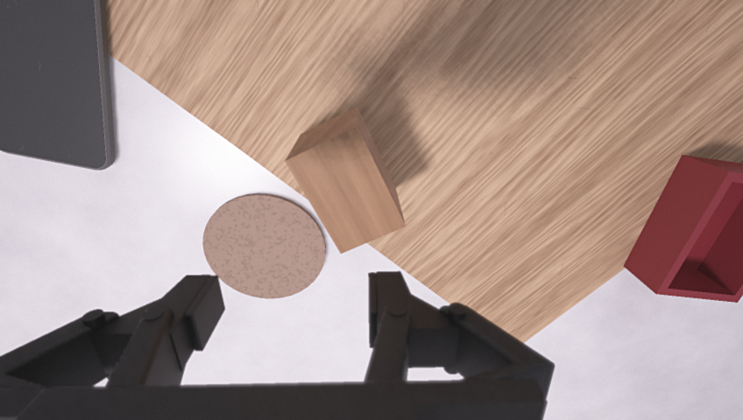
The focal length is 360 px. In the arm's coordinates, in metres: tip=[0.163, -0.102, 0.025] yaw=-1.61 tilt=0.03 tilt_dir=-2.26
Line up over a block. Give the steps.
Block: at (346, 181)
Where the gripper would land: (320, 187)
Gap right in the picture ≈ 0.014 m
Gap up in the picture ≈ 0.003 m
Picture right, in the arm's axes = (cos(yaw), sin(yaw)) = (cos(-1.61), sin(-1.61)) = (-0.039, -0.999)
Picture up, in the arm's axes = (-sin(yaw), cos(yaw)) = (0.999, -0.039)
Move = gap right · picture right + gap up · picture up = 0.014 · (-0.039, -0.999) + 0.003 · (0.999, -0.039) = (0.002, -0.014) m
Goal = tip + move = (0.163, -0.102) + (0.002, -0.014) = (0.165, -0.116) m
Distance to move = √(0.002² + (-0.014)²) = 0.014 m
Lined up before the move (within 0.02 m)? 0.014 < 0.02, so yes
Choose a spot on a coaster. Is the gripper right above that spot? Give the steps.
Coaster: at (264, 246)
Where the gripper would land: (320, 187)
Gap right in the picture ≈ -0.051 m
Gap up in the picture ≈ -0.068 m
Picture right, in the arm's axes = (cos(yaw), sin(yaw)) = (cos(-1.61), sin(-1.61)) = (-0.039, -0.999)
Picture up, in the arm's axes = (-sin(yaw), cos(yaw)) = (0.999, -0.039)
Move = gap right · picture right + gap up · picture up = -0.051 · (-0.039, -0.999) + (-0.068) · (0.999, -0.039) = (-0.066, 0.054) m
Goal = tip + move = (0.163, -0.102) + (-0.066, 0.054) = (0.097, -0.048) m
Distance to move = √((-0.066)² + 0.054²) = 0.085 m
Lined up (within 0.02 m)? 0.085 ≥ 0.02, so no
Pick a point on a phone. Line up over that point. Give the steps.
Phone: at (56, 82)
Where the gripper would land: (320, 187)
Gap right in the picture ≈ -0.154 m
Gap up in the picture ≈ 0.049 m
Picture right, in the arm's axes = (cos(yaw), sin(yaw)) = (cos(-1.61), sin(-1.61)) = (-0.039, -0.999)
Picture up, in the arm's axes = (-sin(yaw), cos(yaw)) = (0.999, -0.039)
Move = gap right · picture right + gap up · picture up = -0.154 · (-0.039, -0.999) + 0.049 · (0.999, -0.039) = (0.055, 0.152) m
Goal = tip + move = (0.163, -0.102) + (0.055, 0.152) = (0.218, 0.050) m
Distance to move = √(0.055² + 0.152²) = 0.162 m
Lined up before the move (within 0.02 m)? 0.162 ≥ 0.02, so no
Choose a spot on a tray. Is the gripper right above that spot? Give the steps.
Tray: at (682, 227)
Where the gripper would land: (320, 187)
Gap right in the picture ≈ 0.240 m
Gap up in the picture ≈ -0.048 m
Picture right, in the arm's axes = (cos(yaw), sin(yaw)) = (cos(-1.61), sin(-1.61)) = (-0.039, -0.999)
Picture up, in the arm's axes = (-sin(yaw), cos(yaw)) = (0.999, -0.039)
Move = gap right · picture right + gap up · picture up = 0.240 · (-0.039, -0.999) + (-0.048) · (0.999, -0.039) = (-0.057, -0.238) m
Goal = tip + move = (0.163, -0.102) + (-0.057, -0.238) = (0.106, -0.340) m
Distance to move = √((-0.057)² + (-0.238)²) = 0.245 m
Lined up (within 0.02 m)? 0.245 ≥ 0.02, so no
